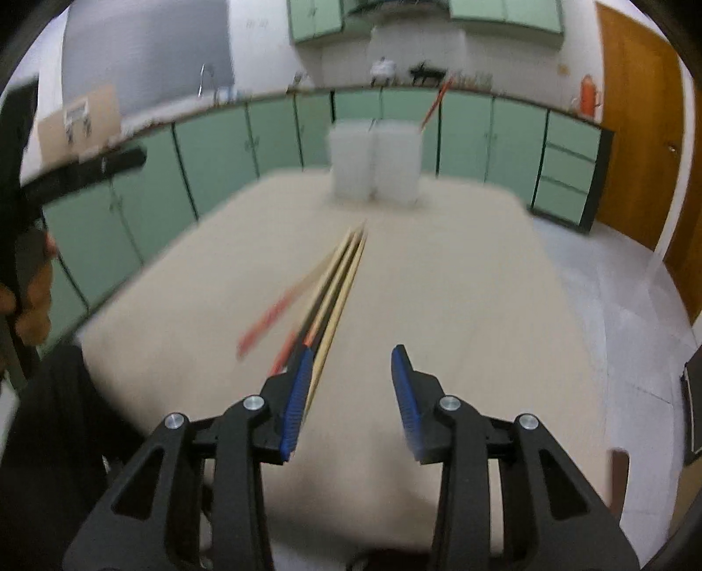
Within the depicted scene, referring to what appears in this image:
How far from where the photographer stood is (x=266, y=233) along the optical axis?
37.2 cm

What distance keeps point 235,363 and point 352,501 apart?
0.14 meters

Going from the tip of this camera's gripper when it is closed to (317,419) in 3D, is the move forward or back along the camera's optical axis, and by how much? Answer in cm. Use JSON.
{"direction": "forward", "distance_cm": 3.9}

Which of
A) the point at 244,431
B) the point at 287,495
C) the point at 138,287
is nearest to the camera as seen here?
the point at 244,431

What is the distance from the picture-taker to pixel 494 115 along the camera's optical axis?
1284 millimetres

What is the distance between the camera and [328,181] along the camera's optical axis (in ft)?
1.72

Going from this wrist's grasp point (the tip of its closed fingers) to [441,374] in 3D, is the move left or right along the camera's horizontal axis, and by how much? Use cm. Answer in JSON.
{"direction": "right", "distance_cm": 6.6}

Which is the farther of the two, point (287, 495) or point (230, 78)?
point (230, 78)

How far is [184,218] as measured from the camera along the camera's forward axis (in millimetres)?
1356

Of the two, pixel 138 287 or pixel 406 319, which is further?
pixel 138 287

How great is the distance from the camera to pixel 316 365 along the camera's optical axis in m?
0.20

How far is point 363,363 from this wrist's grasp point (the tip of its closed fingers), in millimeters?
77

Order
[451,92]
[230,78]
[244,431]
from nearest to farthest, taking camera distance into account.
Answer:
[244,431] → [451,92] → [230,78]

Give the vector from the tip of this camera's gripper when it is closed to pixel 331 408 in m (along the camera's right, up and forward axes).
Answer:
(-0.016, -0.048, 0.045)

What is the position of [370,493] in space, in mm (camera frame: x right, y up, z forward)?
(11, -123, 127)

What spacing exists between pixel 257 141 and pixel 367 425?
1.83 meters

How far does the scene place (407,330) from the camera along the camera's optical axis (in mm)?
224

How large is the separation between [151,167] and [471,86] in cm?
209.7

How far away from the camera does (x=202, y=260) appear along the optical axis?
0.33 m

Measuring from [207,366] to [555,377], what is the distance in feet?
0.97

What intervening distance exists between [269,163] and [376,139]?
159.3 cm

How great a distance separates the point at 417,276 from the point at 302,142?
1.97 metres

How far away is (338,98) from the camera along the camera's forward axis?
1.84m

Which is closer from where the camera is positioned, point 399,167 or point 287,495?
point 287,495

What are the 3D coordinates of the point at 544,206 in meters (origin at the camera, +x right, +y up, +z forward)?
(1.296, 0.548, 1.419)

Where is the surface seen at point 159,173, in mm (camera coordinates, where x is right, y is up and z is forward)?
(-1063, 630, 1107)

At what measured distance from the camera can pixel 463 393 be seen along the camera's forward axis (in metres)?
0.17
